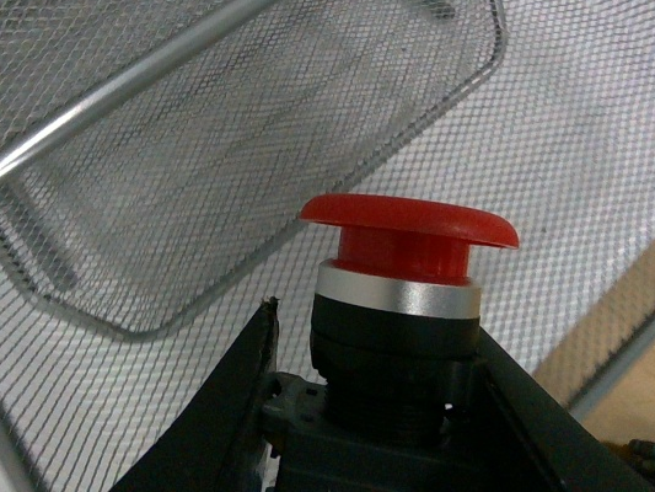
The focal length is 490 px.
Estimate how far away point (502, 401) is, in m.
0.074
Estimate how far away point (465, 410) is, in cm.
8.3
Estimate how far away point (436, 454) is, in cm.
7.3
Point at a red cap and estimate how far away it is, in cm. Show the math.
Pixel: (393, 236)
Opposite edges: (403, 278), (412, 200)
Size in the image = sqrt((412 - 403)^2 + (278 - 200)^2) = 79 px
Physical size: about 1.3 cm
Distance = focal length * physical size / size in the image = 490 * 1.3 / 79 = 8.1 cm
